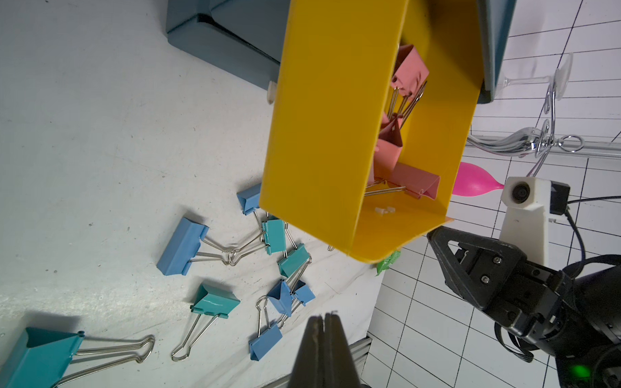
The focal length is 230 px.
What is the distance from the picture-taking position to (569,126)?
1.928 feet

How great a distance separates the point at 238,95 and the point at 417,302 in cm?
79.9

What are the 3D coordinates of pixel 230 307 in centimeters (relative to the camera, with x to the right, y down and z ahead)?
(-9.9, 13.3, 28.8)

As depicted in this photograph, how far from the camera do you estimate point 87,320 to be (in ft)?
0.647

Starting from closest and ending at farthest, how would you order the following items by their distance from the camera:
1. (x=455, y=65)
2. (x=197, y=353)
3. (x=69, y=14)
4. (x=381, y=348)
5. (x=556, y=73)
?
(x=69, y=14) < (x=455, y=65) < (x=197, y=353) < (x=556, y=73) < (x=381, y=348)

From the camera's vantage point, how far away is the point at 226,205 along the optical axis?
0.272 m

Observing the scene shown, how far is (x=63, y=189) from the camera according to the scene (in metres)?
0.173

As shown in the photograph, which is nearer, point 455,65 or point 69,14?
point 69,14

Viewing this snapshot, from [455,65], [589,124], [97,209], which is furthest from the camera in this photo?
[589,124]

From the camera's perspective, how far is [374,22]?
77mm

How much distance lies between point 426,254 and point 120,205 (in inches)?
32.67

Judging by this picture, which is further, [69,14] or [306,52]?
[69,14]

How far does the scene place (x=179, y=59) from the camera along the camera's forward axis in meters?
0.210

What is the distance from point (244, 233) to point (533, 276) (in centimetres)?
29.7

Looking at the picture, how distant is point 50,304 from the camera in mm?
179

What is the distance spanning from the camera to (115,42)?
17.8cm

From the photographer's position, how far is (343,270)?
0.533 m

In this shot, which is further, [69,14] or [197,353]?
[197,353]

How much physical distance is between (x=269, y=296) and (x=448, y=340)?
2.097 feet

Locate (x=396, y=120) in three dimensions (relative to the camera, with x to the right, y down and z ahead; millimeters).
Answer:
(71, -57, 187)

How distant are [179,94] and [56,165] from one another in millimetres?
101

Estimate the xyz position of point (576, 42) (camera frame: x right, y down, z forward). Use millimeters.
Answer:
(501, -269, 411)

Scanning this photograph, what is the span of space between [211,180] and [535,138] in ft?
1.887
